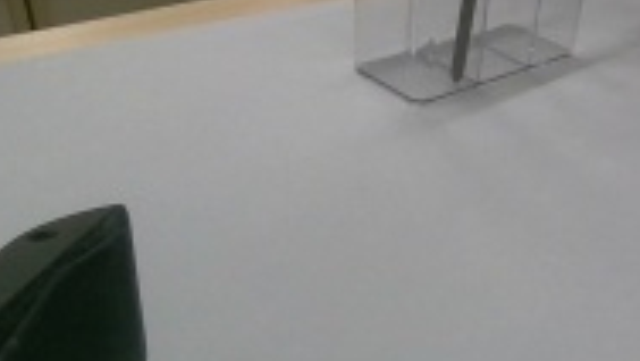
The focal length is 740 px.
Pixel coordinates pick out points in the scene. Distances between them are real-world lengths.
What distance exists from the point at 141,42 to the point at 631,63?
11.37 inches

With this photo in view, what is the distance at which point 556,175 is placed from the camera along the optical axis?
1.038 ft

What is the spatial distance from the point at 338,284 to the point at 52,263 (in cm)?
18.8

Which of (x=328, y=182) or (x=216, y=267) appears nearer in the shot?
(x=216, y=267)

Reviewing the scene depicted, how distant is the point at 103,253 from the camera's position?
0.08 metres

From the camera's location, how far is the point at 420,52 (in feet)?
1.20

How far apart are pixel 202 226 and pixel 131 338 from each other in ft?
0.67

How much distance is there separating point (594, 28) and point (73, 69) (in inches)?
12.48

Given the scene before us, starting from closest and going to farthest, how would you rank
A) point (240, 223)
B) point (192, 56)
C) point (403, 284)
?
point (403, 284), point (240, 223), point (192, 56)

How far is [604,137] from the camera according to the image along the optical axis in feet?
1.13

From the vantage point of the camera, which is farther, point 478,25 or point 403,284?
point 478,25

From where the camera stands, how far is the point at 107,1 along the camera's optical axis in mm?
1555

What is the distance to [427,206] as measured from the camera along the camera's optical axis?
30.0 centimetres

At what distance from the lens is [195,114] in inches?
14.52

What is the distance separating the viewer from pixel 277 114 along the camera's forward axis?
368mm

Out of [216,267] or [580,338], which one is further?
[216,267]

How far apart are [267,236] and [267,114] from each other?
0.10 metres

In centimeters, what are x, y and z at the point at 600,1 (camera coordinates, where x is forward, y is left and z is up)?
(51.5, -20.4, 13.0)

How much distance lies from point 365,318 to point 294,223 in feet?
0.20

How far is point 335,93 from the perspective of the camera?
38.8 centimetres

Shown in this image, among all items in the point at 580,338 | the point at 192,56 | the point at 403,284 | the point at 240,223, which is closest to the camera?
the point at 580,338

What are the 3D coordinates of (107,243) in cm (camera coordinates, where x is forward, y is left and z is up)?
(8.4, 2.3, -0.7)

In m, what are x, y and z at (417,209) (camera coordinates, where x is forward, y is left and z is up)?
(0.297, -0.040, -0.012)
